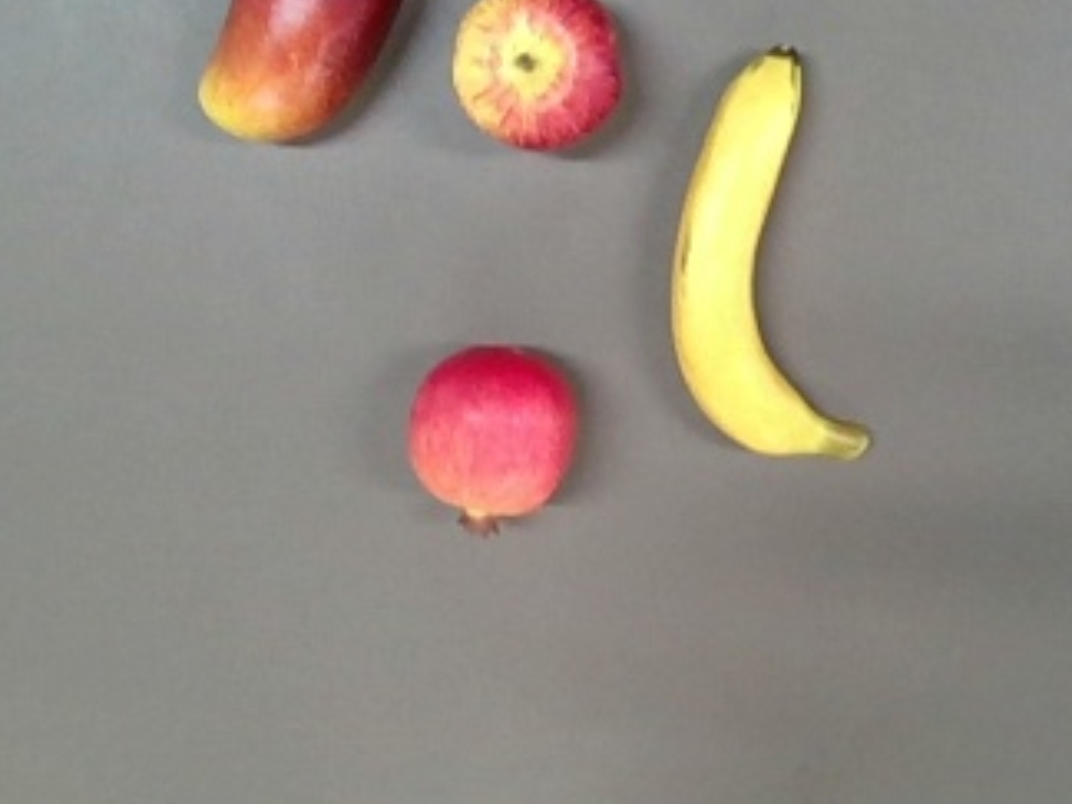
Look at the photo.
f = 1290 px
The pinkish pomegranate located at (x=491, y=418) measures 0.08 m across.
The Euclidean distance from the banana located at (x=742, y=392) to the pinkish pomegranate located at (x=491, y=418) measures 0.11 m.
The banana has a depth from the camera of 0.59 m.
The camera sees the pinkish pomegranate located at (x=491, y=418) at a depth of 0.57 m.
